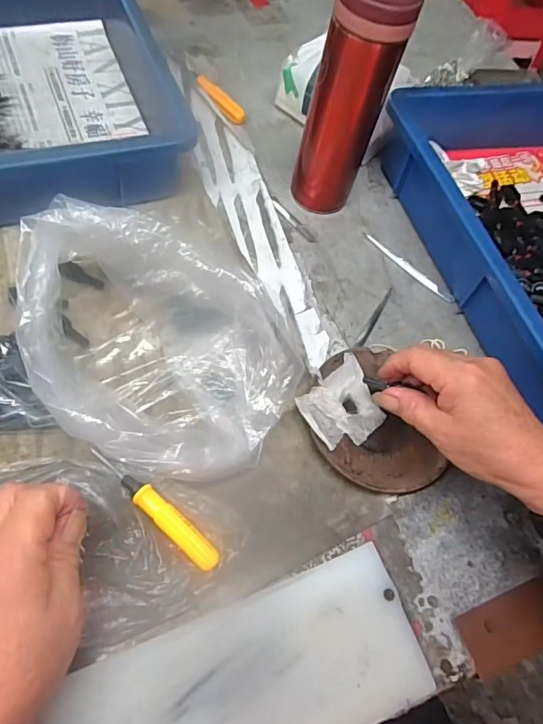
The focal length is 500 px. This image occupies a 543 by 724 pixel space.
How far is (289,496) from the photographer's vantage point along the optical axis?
0.356 metres

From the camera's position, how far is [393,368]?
339mm

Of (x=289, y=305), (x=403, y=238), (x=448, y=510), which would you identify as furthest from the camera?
(x=403, y=238)

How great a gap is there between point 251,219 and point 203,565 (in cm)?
31.1

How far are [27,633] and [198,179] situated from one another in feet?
1.326

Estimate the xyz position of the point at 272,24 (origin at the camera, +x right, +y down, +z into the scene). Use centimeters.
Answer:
(0.1, -42.3, 64.0)

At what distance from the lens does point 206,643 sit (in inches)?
11.65

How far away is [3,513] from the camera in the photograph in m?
0.248

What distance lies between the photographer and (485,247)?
40.6 cm

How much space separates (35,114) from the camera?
0.485 m

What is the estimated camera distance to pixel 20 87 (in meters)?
0.497

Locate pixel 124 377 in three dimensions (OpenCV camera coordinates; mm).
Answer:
(-112, 12, 379)

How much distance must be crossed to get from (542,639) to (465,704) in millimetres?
712

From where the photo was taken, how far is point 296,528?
0.346 meters

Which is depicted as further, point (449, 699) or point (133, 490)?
point (449, 699)

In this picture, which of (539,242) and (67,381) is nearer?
(67,381)

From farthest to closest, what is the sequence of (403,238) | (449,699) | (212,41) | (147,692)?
(449,699)
(212,41)
(403,238)
(147,692)

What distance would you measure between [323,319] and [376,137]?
228 millimetres

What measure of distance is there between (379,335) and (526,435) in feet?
0.566

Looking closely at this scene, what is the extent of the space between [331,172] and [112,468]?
328 mm

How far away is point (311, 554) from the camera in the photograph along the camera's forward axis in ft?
1.114

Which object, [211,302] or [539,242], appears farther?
[539,242]

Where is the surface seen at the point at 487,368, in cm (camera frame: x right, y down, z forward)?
(12.9, 0.4, 30.0)
